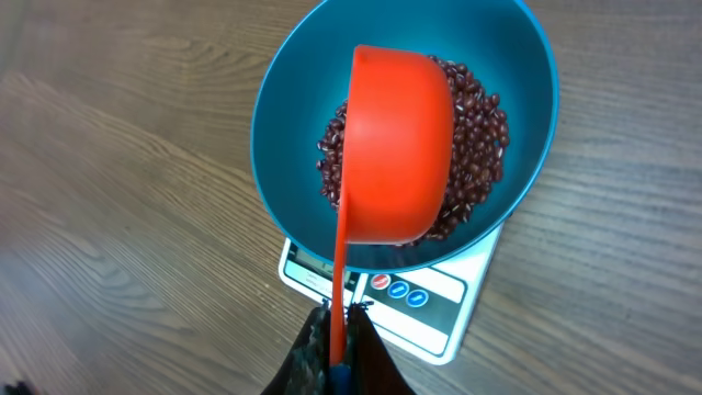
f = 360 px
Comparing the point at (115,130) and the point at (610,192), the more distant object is the point at (115,130).
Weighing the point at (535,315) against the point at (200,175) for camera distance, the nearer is the point at (535,315).
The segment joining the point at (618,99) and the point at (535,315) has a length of 15.1 cm.
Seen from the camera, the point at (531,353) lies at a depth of 22.8 cm.
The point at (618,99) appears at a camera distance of 23.0 cm.
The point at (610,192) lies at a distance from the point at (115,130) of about 53.9 cm.
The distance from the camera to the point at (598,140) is 23.1 cm.
